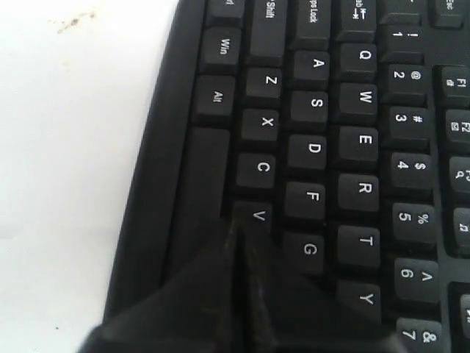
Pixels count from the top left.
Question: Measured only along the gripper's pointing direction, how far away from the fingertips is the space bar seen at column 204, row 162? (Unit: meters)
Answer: That'd be 0.031 m.

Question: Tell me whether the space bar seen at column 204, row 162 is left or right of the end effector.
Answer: Hmm, left.

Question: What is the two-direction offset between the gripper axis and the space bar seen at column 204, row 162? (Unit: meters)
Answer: The gripper should go 0.013 m to the left and 0.024 m up.

